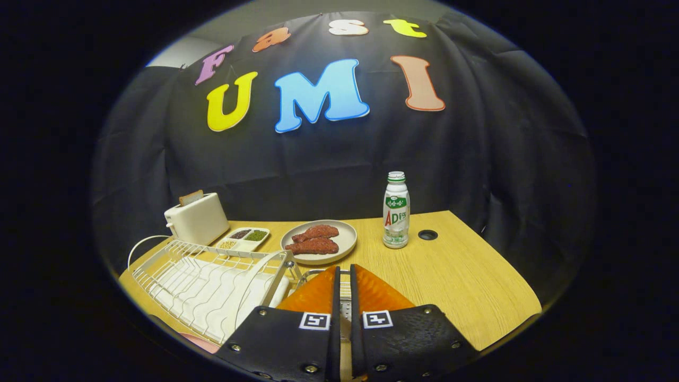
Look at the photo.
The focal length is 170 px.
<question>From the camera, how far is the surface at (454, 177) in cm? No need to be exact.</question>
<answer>52</answer>
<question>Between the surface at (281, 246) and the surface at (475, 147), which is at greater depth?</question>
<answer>surface at (475, 147)</answer>
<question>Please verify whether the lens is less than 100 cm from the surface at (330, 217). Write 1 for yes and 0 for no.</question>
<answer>1</answer>
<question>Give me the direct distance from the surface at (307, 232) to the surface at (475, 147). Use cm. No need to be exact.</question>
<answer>67</answer>
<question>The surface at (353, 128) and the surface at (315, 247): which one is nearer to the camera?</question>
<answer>surface at (315, 247)</answer>
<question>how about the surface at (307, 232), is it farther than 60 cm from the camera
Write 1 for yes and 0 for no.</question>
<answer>0</answer>
